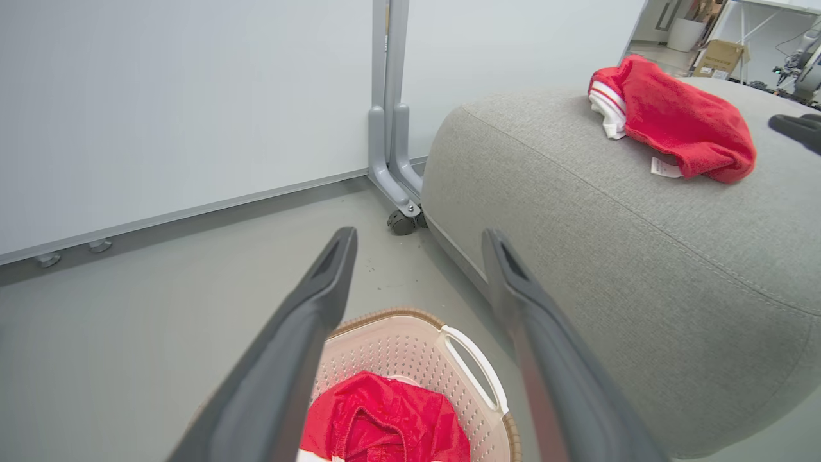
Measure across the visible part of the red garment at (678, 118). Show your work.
True size ≈ 21.4 cm
Opposite edges: (608, 67), (750, 172)
Size in pixels = sqrt((750 - 608)^2 + (172 - 67)^2) = 177 px
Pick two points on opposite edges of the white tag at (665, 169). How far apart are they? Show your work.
True size ≈ 3.3 cm
Opposite edges: (651, 164), (681, 176)
Size in pixels = sqrt((681 - 651)^2 + (176 - 164)^2) = 32 px
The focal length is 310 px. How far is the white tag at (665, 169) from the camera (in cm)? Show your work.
Distance from the camera = focal length * true size / size in pixels = 310 * 3.3 / 32 = 32.0 cm
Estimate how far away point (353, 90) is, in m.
0.666
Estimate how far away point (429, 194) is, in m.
0.590
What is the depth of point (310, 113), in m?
0.644
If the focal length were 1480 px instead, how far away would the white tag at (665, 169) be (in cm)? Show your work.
Distance from the camera = focal length * true size / size in pixels = 1480 * 3.3 / 32 = 152.6 cm
